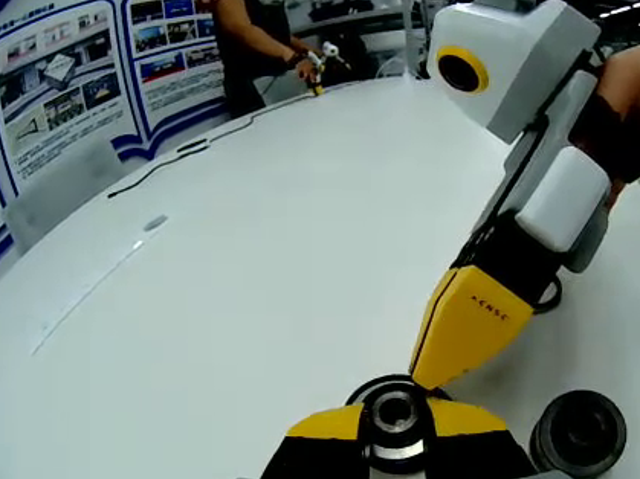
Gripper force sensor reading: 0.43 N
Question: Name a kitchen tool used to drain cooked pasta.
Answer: A colander

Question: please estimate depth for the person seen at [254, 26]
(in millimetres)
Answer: 1097

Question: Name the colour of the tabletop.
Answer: The tabletop is white.

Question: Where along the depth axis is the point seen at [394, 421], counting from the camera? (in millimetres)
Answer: 113

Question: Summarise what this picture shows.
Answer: Two grippers meet around a dark cylindrical part with a metal centre on a white table, with another round black part nearby and a person working in the background.

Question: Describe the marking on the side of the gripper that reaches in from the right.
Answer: It has small dark lettering printed on its side.

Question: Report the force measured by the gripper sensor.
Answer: The gripper force sensor reads 0.43 N.

